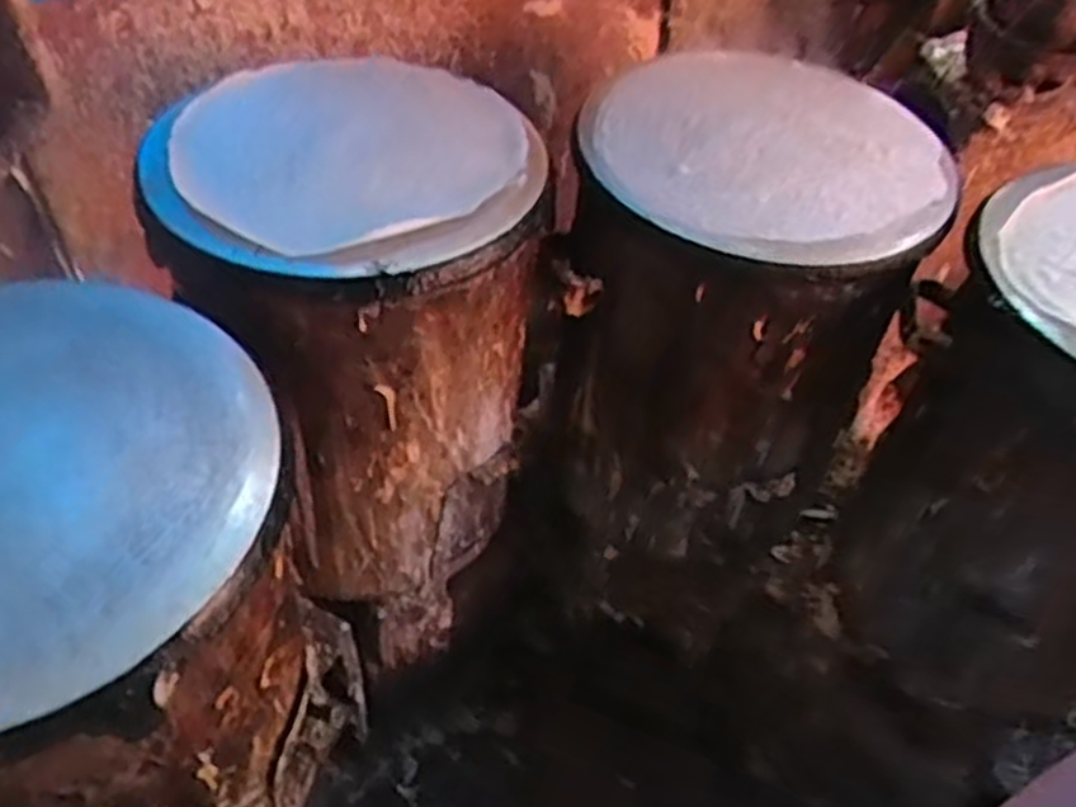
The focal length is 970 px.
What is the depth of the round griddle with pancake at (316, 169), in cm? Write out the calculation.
Opposite edges: (135, 167), (549, 167)
Physical span ~ 39.2 cm
Span in the image = 549 - 135 = 414 px
Distance from the camera = focal length * physical span / span in the image = 970 * 39.2 / 414 = 91.8 cm
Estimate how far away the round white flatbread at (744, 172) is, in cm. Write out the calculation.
Opposite edges: (578, 117), (958, 201)
Physical span ~ 40.3 cm
Span in the image = sqrt((958 - 578)**2 + (201 - 117)**2) = 389 px
Distance from the camera = focal length * physical span / span in the image = 970 * 40.3 / 389 = 100.5 cm
